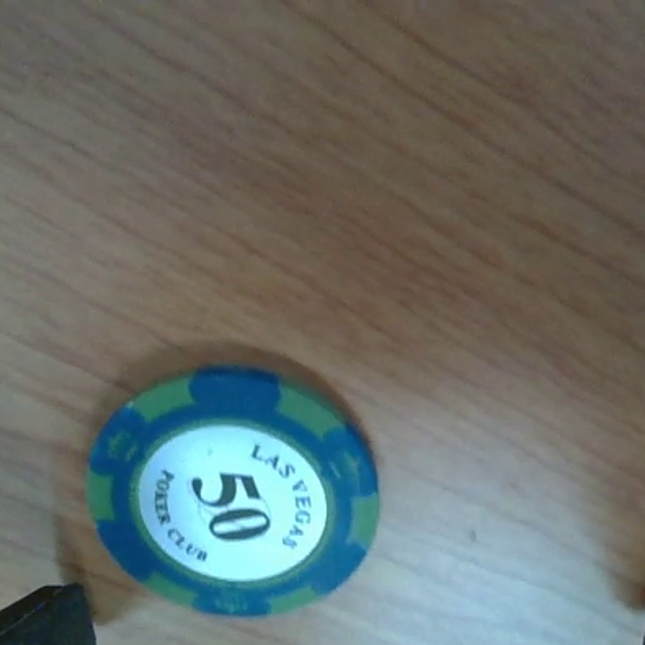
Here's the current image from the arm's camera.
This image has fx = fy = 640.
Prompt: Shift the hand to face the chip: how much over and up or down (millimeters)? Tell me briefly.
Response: Correction is 18 millimeters to the left and 25 millimeters up.

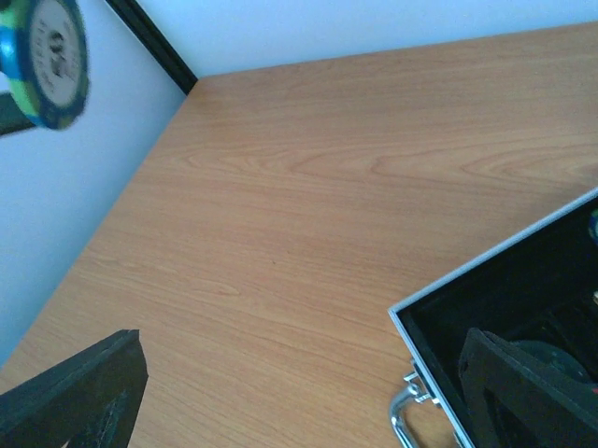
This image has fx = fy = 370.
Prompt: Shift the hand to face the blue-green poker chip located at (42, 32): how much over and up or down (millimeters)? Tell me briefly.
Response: Correction is 63 millimeters to the left and 75 millimeters up.

